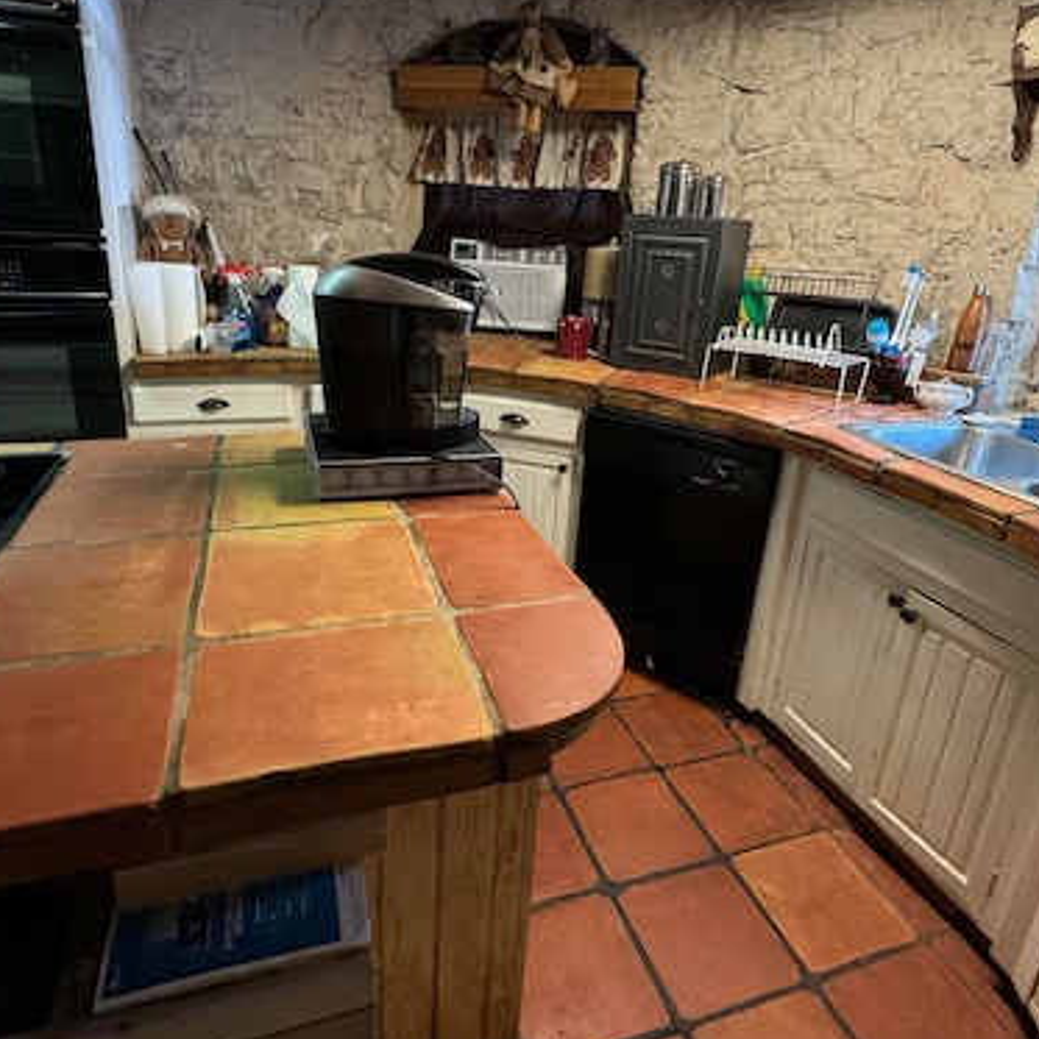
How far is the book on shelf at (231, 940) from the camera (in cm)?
62.1
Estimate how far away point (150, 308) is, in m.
2.17
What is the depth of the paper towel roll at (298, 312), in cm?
234.8
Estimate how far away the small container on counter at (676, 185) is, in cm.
207.8
